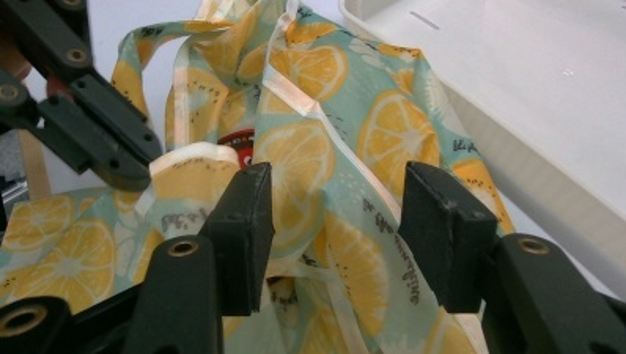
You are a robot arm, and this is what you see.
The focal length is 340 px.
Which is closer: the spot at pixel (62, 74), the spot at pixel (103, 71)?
The spot at pixel (62, 74)
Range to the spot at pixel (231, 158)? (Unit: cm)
Approx. 10.4cm
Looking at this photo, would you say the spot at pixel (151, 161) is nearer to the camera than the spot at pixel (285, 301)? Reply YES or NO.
YES
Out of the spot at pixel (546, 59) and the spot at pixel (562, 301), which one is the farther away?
The spot at pixel (546, 59)
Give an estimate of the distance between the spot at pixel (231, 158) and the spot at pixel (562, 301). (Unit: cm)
Approx. 8.6cm
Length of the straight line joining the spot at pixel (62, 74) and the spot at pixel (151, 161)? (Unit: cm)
Approx. 5.5cm
